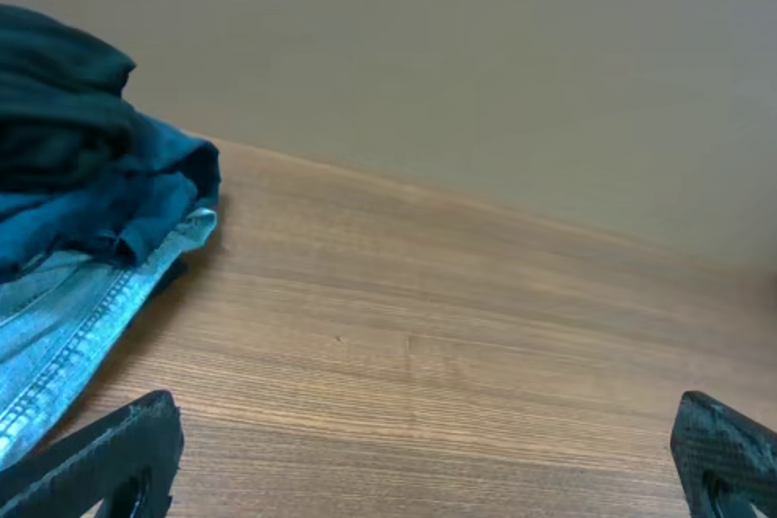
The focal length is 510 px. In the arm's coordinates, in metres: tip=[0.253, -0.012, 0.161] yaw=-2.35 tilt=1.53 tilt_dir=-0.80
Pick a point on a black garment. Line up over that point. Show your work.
Black garment: pixel (33, 123)
Where the gripper would land: below the image
Gap right in the image ≈ -0.188 m
Gap up in the image ≈ 0.179 m
Image right, in the arm's axes = (cos(yaw), sin(yaw)) = (cos(-2.35), sin(-2.35)) = (-0.703, -0.711)
Image up, in the arm's axes = (-sin(yaw), cos(yaw)) = (0.711, -0.703)
Move = gap right · image right + gap up · image up = -0.188 · (-0.703, -0.711) + 0.179 · (0.711, -0.703) = (0.259, 0.008) m
Goal = tip + move = (0.253, -0.012) + (0.259, 0.008) = (0.512, -0.004) m
Length of the move = √(0.259² + 0.008²) = 0.259 m
Lined up already (within 0.02 m)? 0.259 ≥ 0.02, so no
